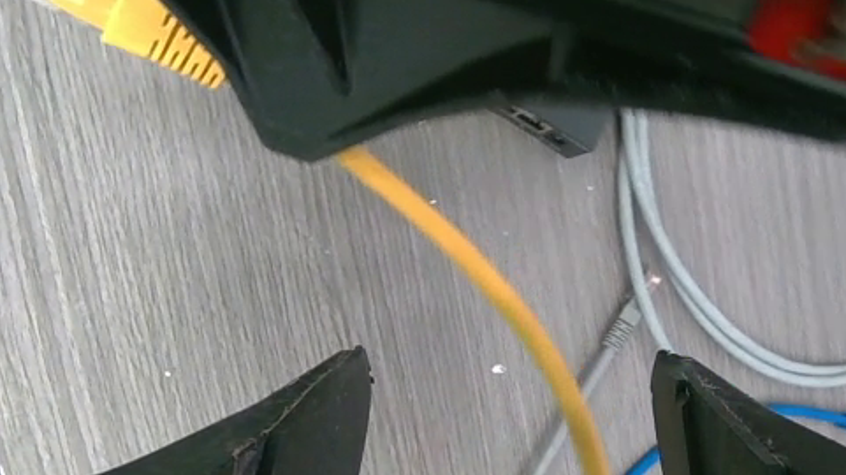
How deep is the yellow plug seen at (143, 25) relative to the fingertips, in the gripper's pointing direction?
1.4 inches forward.
Which way is the yellow plug seen at (143, 25) from the fingertips, left or right, and how far?
Roughly 2.7 inches left for the yellow plug seen at (143, 25).
